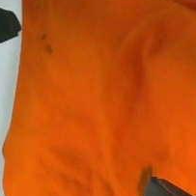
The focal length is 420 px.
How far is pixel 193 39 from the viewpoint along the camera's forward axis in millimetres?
214

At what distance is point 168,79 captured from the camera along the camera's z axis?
0.722ft

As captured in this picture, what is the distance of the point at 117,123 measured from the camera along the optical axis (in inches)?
9.77

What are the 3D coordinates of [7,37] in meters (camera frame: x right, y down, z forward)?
(-0.058, -0.038, 0.262)

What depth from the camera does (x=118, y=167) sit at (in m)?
0.25

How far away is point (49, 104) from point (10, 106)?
10.0cm

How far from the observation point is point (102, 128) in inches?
10.06

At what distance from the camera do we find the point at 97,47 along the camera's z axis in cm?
25.3

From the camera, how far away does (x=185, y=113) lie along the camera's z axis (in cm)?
21.4

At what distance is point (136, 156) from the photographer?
0.797 feet

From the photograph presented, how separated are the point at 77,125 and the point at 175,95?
0.08 metres

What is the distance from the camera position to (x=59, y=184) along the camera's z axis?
0.969 feet

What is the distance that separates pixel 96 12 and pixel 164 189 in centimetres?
15.1

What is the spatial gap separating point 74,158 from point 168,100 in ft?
0.29

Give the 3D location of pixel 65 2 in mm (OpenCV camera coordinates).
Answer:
(-22, -60, 270)

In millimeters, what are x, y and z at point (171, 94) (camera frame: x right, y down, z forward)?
(36, -1, 220)

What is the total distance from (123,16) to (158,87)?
0.05 meters

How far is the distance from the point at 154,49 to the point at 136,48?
0.01 metres
